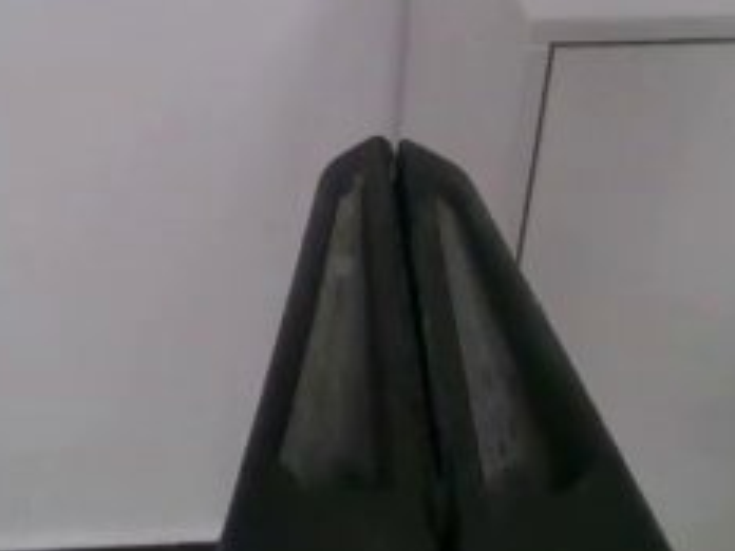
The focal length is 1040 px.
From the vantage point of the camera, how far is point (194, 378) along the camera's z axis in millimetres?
869

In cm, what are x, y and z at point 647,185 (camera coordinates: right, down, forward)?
(12.0, -3.9, 44.9)

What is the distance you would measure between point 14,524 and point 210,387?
260 millimetres

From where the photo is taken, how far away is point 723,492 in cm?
60.9

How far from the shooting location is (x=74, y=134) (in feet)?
2.29

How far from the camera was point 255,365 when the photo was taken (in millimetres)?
831

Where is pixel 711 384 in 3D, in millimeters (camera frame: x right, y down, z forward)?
(176, 55, 543)

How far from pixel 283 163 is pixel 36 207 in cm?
18.2

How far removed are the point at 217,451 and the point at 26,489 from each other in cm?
18.1

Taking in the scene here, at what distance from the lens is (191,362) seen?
2.813ft

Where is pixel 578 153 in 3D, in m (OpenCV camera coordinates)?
(0.087, -0.051, 0.431)

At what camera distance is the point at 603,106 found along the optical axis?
1.370ft

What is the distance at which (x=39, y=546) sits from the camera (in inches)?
39.13

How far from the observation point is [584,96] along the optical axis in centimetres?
41.4

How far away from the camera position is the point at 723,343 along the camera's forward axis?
1.718 feet
